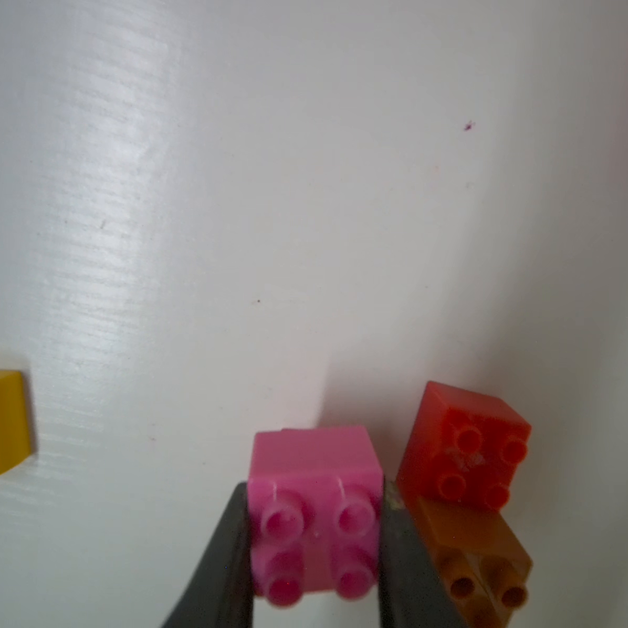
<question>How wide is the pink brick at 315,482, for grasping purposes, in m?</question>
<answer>About 0.030 m across.</answer>
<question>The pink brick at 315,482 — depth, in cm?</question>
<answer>Around 8.4 cm.</answer>
